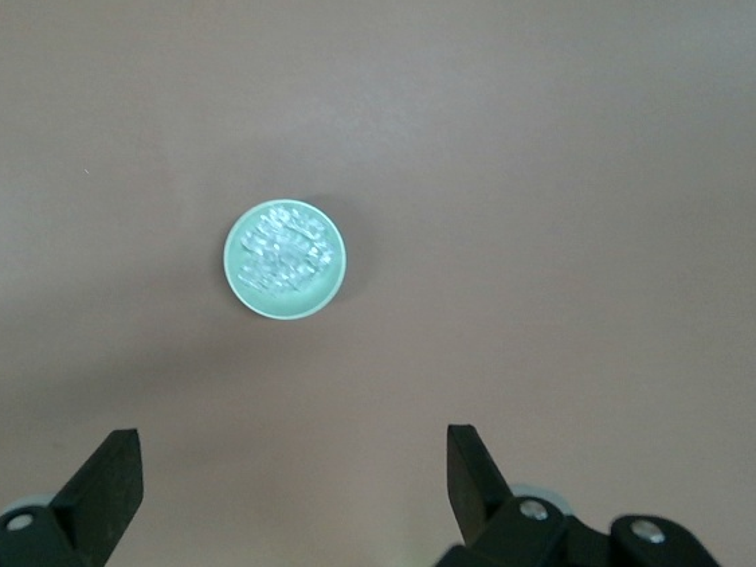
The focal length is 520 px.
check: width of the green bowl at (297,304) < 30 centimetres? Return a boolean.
True
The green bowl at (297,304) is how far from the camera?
23.7 inches.
